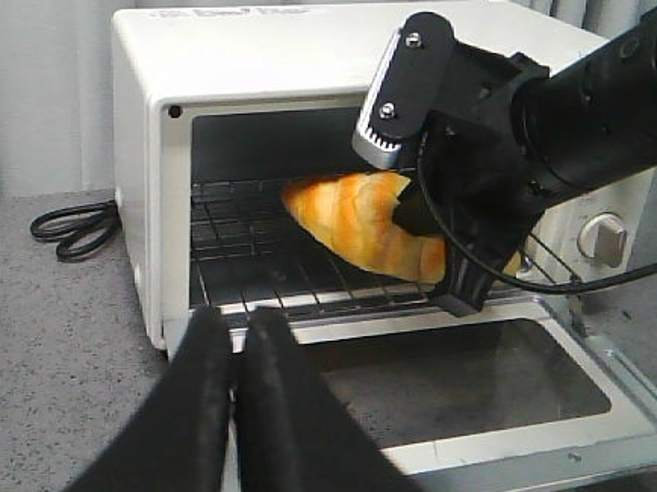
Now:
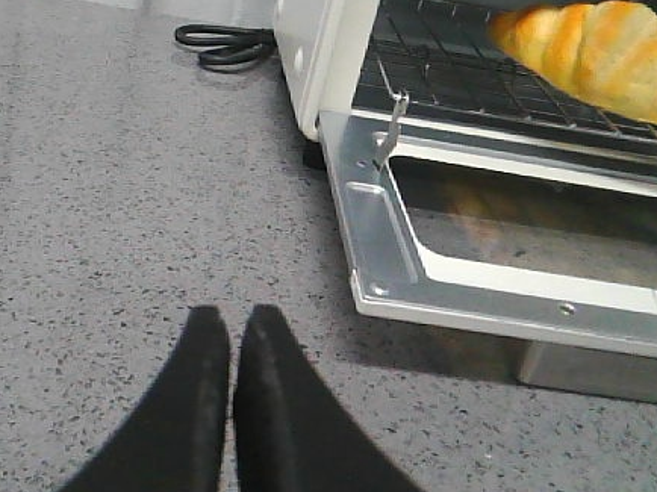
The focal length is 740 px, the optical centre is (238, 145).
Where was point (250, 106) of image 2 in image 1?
[109, 298]
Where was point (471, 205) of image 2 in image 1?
hidden
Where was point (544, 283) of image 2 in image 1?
hidden
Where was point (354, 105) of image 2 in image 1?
[191, 304]
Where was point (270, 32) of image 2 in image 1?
[117, 204]
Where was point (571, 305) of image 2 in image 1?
hidden
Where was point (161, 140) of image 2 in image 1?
[33, 371]
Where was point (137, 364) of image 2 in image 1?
out of view
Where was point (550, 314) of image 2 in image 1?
out of view
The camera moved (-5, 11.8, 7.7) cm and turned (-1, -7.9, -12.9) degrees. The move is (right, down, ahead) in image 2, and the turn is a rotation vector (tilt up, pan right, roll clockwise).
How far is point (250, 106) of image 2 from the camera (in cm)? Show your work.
Match in image 1: (109, 298)
Lens distortion: small
With the camera's turn undone = (109, 298) rotated by (1, 7.9, 12.9) degrees = (183, 262)
Shift in y = 262 - 106 = 156 px
Pixels from centre = 262 - 145 = 117 px
Depth = (focal length · move down - pixels from centre · move ahead) / shift = (740 · 11.8 - 117 · 7.7) / 156 = (8732 - 900.9) / 156 = 7831.1 / 156 = 50.2 cm
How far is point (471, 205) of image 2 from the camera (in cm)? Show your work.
Match in image 1: hidden, so can't triangulate
Depth by eye ≈ 42.5 cm
